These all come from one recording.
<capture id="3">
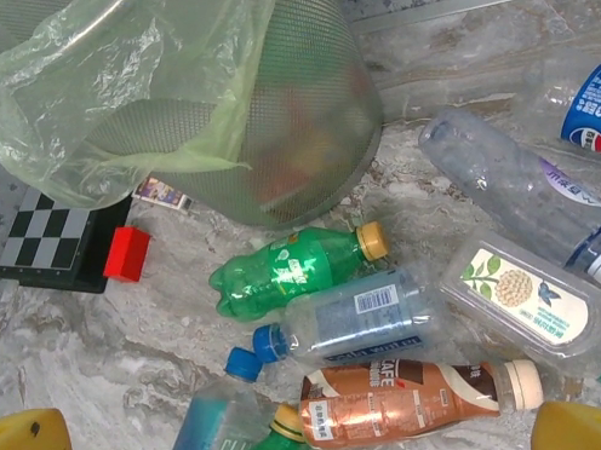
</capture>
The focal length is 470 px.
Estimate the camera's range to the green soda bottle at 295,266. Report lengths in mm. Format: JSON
{"answer_mm": 390}
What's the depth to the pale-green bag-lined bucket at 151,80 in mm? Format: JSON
{"answer_mm": 245}
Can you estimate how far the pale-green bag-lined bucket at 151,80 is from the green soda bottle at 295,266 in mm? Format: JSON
{"answer_mm": 195}
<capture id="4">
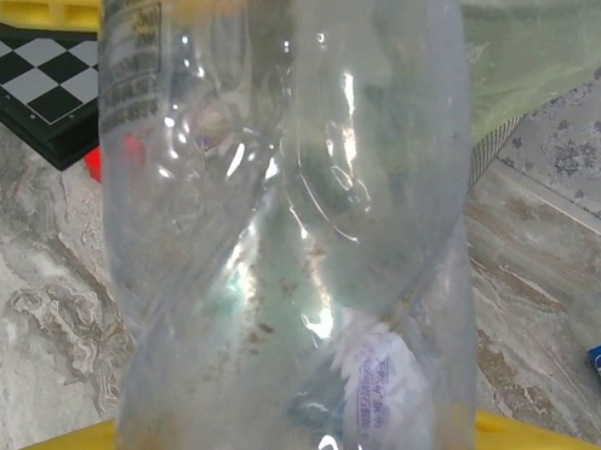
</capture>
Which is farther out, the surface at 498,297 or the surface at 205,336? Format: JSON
{"answer": "surface at 498,297"}
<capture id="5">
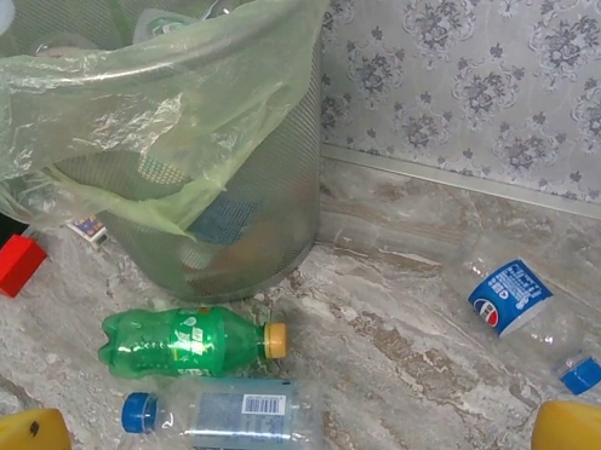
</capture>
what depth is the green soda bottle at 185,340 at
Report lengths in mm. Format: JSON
{"answer_mm": 386}
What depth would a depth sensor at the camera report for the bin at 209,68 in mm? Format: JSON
{"answer_mm": 245}
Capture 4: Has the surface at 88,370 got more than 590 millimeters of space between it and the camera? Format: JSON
{"answer": false}
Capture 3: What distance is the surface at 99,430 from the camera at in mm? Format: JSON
{"answer_mm": 494}
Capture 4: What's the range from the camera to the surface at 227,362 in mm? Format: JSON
{"answer_mm": 61}
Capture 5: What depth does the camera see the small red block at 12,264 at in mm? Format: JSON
{"answer_mm": 488}
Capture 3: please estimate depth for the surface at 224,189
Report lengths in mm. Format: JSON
{"answer_mm": 391}
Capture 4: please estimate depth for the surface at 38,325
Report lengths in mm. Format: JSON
{"answer_mm": 388}
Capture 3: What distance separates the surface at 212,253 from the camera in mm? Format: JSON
{"answer_mm": 516}
